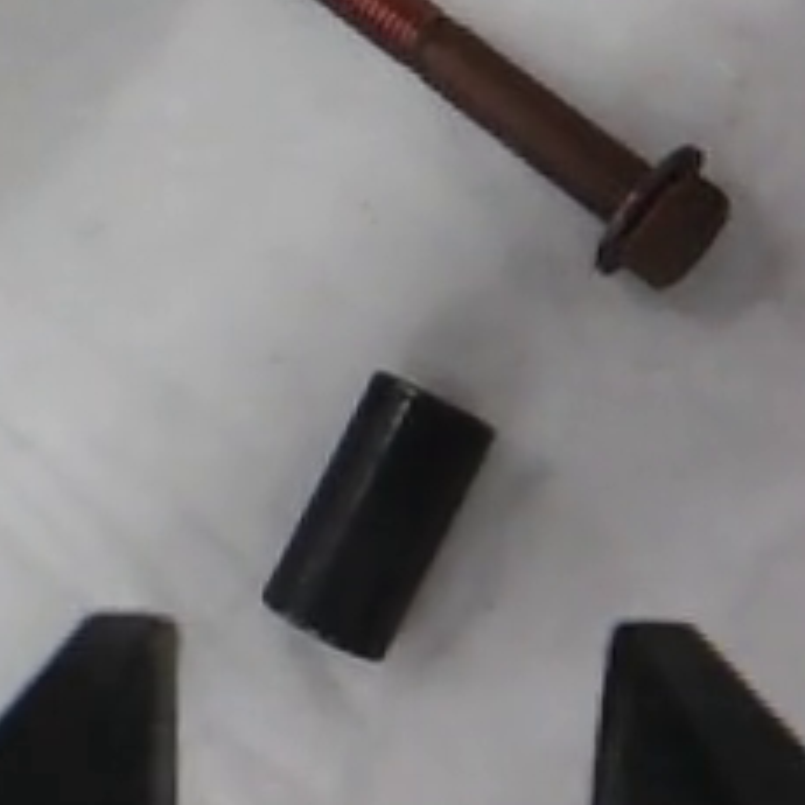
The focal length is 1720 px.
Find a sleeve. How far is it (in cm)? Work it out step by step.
Pixel: (383, 512)
Opposite edges: (319, 635), (437, 398)
Span in pixels = sqrt((437 - 319)^2 + (635 - 398)^2) = 265 px
True span: about 3.3 cm
Depth = focal length * true span / span in pixels = 1720 * 3.3 / 265 = 21.4 cm
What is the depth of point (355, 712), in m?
0.227
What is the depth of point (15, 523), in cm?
23.8
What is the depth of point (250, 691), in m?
0.229
